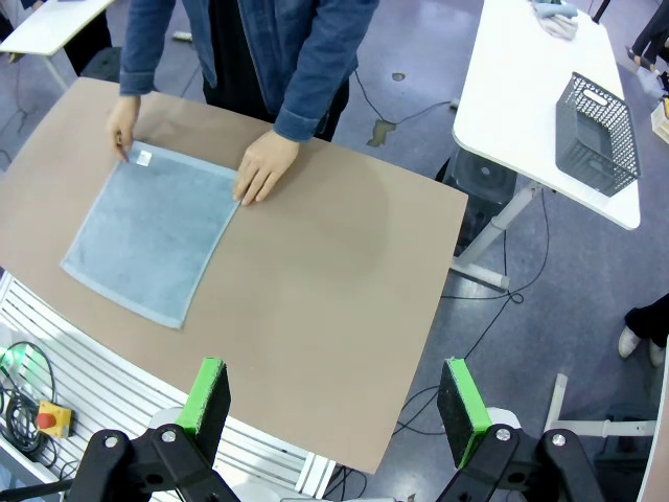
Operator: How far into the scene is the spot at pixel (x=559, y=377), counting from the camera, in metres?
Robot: 1.477 m.
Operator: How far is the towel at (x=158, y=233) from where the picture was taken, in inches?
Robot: 28.5 in.
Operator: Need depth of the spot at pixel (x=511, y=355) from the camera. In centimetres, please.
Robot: 154.4 cm.
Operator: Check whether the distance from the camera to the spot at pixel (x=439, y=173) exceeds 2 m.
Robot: No.
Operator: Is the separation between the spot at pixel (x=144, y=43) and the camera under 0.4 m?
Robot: No.
